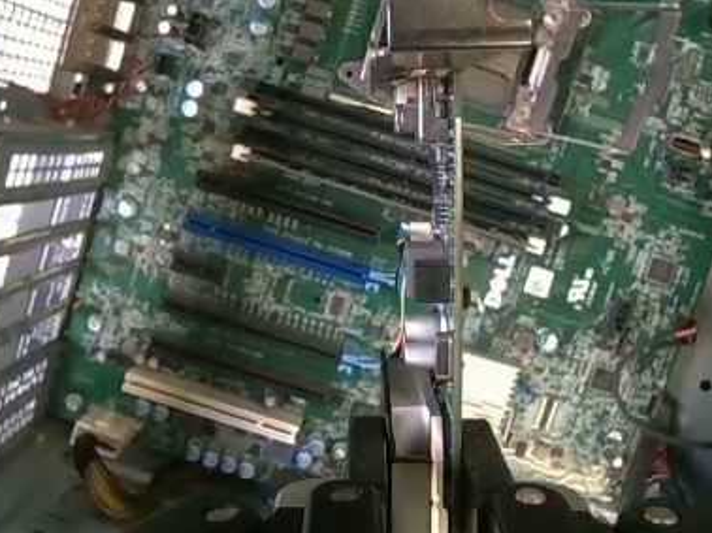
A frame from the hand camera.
* **the spot at pixel (532, 234) ↔ the spot at pixel (613, 505) distance (centimeters):** 14
* **the spot at pixel (532, 234) distance from viewpoint (centimeters):** 33
* **depth at the spot at pixel (607, 373) (centimeters):** 35
* **the spot at pixel (613, 505) camera distance (centimeters):** 36
